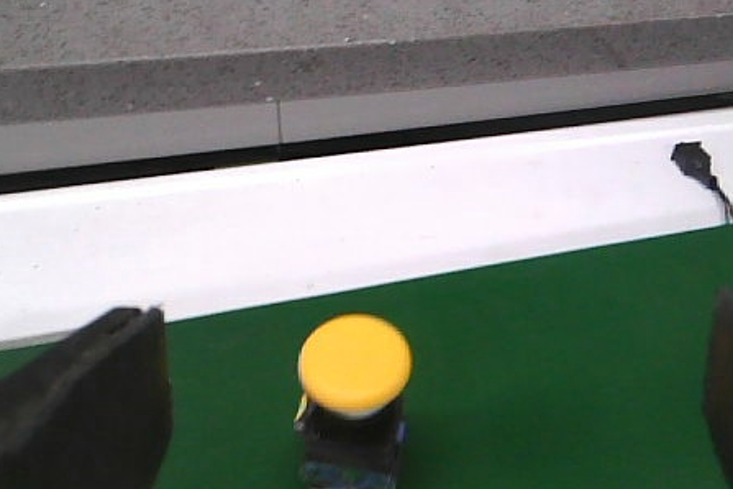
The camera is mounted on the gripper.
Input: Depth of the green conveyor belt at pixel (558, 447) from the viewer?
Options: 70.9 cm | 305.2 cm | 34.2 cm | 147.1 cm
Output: 34.2 cm
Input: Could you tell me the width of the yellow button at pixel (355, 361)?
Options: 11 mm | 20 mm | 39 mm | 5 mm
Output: 39 mm
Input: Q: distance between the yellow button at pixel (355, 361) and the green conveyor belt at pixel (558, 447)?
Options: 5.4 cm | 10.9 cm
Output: 10.9 cm
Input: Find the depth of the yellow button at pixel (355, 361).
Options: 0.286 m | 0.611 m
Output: 0.286 m
